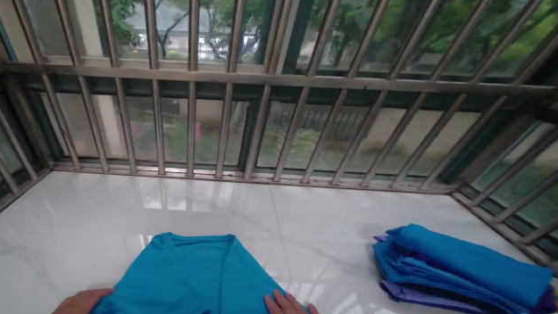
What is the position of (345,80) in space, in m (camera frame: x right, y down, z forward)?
(0.149, -0.245, 0.822)

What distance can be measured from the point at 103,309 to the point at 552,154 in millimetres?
1211

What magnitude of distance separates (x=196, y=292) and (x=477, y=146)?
103.6cm

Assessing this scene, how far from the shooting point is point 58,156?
86.9 centimetres

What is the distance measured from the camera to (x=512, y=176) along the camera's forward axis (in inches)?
41.30

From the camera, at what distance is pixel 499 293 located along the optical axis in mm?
571

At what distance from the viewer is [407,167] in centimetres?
106.1

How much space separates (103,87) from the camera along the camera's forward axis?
757mm

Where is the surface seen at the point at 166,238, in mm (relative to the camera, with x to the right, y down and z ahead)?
(-274, 263, 617)

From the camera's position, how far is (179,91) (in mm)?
787

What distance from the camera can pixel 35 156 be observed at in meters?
0.776

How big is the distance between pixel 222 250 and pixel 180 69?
2.036 feet

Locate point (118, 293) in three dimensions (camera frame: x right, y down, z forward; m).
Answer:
(-0.307, 0.350, 0.434)

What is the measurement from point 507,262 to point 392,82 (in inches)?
22.82

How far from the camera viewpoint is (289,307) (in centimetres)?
48.9

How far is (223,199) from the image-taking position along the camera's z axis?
110.8cm
